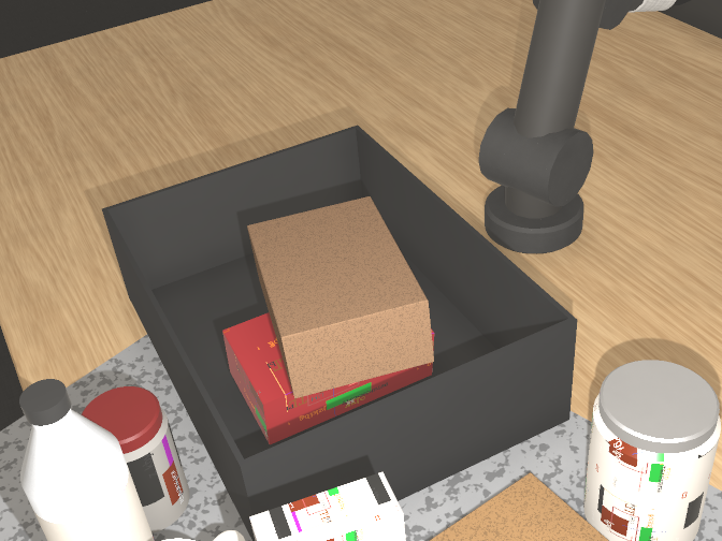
(1) 40 cm — is the point at (408, 254) closer than that to the camera?
Solution: nope
(2) When you look at this picture and think about how far things are from the camera, which would you say is nearer, the bottle near (76, 472) or the jar near (145, 450)?
Solution: The bottle is closer.
(3) Which object lies further away from the lens, the point at (144, 259) or the point at (300, 385)?
Solution: The more distant is the point at (144, 259).
(4) Please tell me the depth of the box near (340, 296) as seen from the camera.
Solution: It's about 76.9 cm away.
(5) Depth reading at the point at (574, 30)?
Solution: Around 93.1 cm.
(6) Is the point at (477, 393) nearer the camera than the point at (215, 342), or is it the reverse?
Solution: The point at (477, 393) is in front.
